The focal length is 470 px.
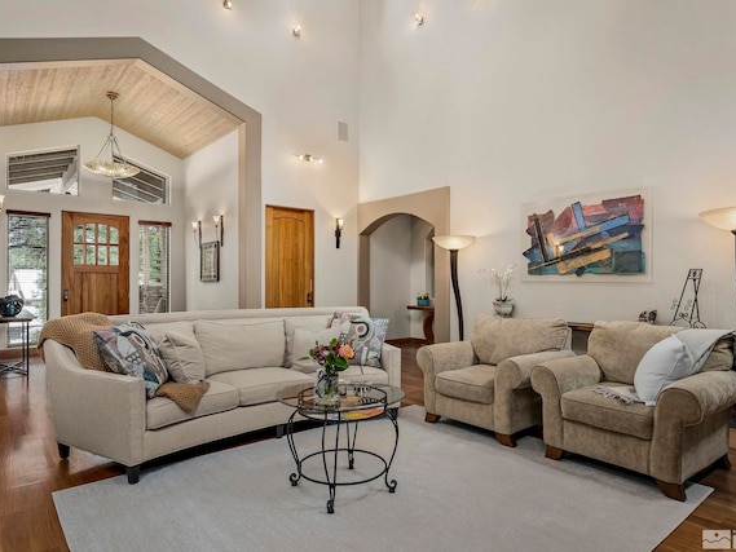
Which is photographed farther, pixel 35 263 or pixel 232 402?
pixel 35 263

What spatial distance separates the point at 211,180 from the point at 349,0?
3683mm

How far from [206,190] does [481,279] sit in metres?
4.76

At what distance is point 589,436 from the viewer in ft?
9.41

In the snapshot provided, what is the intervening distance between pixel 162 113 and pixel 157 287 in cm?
320

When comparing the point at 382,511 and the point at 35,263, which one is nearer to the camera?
the point at 382,511

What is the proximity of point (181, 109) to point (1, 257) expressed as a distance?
11.2 ft

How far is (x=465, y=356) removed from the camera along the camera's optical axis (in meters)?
4.01

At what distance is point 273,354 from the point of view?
12.8ft

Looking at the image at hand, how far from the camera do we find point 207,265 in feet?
25.5

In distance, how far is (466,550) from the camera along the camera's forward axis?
2036 mm

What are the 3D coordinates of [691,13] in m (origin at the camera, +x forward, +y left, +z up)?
(4.14, -2.82, 2.29)

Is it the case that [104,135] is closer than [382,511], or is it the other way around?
[382,511]

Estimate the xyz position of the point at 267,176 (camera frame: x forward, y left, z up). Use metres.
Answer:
(6.71, 1.43, 1.41)

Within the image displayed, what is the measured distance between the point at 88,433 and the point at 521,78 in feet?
17.8

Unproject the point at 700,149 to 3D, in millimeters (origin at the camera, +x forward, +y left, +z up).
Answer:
(4133, -2891, 1102)

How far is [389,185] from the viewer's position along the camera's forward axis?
23.7 ft

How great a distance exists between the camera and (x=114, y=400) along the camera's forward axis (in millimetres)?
2682

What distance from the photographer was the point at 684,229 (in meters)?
4.24

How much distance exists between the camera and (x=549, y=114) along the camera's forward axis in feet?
17.2

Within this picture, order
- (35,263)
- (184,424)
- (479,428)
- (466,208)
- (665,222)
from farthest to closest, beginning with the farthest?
(35,263) > (466,208) > (665,222) > (479,428) > (184,424)

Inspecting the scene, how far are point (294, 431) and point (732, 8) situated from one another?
4.93m

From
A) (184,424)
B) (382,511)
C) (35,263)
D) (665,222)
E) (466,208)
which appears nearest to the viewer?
(382,511)
